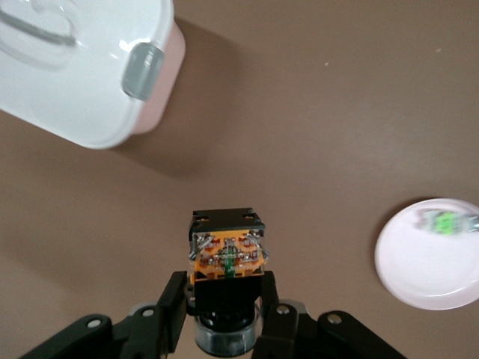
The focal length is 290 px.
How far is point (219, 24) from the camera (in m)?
0.481
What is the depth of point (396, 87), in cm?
45.5
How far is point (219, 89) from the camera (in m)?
0.494
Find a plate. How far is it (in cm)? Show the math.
Position in the image: (426, 256)
Edges: (426, 200), (426, 309)
Span in pixels = 309 - 200 = 109 px
Real span: about 18.2 cm
Distance = focal length * real span / span in pixels = 290 * 18.2 / 109 = 48.4 cm
